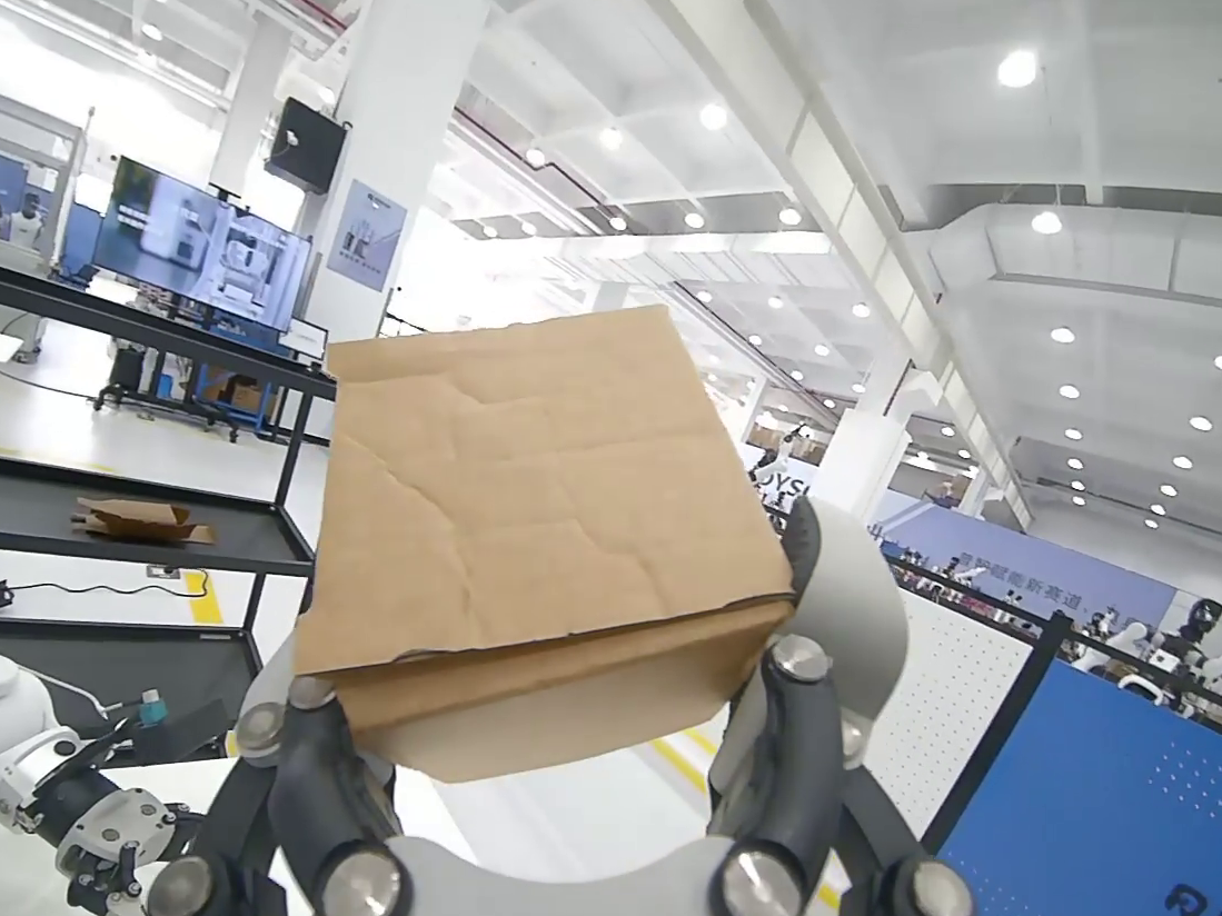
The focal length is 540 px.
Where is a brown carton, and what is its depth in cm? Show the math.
Location: (554, 570)
Endpoints: (317, 571), (766, 519)
Apparent size = √((766 - 317)² + (571 - 519)²) = 452 px
True size ≈ 8.0 cm
Distance from the camera = focal length × true size / apparent size = 540 × 8.0 / 452 = 9.6 cm
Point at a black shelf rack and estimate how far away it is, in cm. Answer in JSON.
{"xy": [208, 680], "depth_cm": 108.7}
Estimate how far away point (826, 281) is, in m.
4.35
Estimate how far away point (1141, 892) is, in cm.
125.2
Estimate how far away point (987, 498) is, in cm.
594.8
